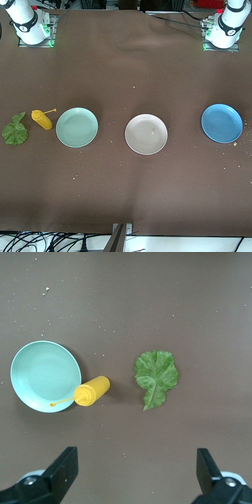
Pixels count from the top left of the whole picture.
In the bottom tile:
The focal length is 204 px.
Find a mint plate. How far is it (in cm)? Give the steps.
Position in the image: (43, 375)
Endpoints: (31, 408), (58, 344)
Span in pixels = √((58 − 31)² + (408 − 344)²) = 69 px
Real span ≈ 19.6 cm
Distance from the camera = focal length × real span ÷ span in pixels = 204 × 19.6 ÷ 69 = 57.9 cm
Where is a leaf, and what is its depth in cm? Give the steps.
Position in the image: (155, 377)
Endpoints: (150, 351), (163, 402)
Span in pixels = √((163 − 150)² + (402 − 351)²) = 53 px
Real span ≈ 14.6 cm
Distance from the camera = focal length × real span ÷ span in pixels = 204 × 14.6 ÷ 53 = 56.2 cm
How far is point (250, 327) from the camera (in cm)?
53.0
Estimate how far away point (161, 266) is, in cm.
51.7
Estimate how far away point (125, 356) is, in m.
0.558
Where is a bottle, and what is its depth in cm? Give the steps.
Position in the image: (91, 391)
Endpoints: (87, 381), (96, 400)
Span in pixels = √((96 − 87)² + (400 − 381)²) = 21 px
Real span ≈ 4.5 cm
Distance from the camera = focal length × real span ÷ span in pixels = 204 × 4.5 ÷ 21 = 43.7 cm
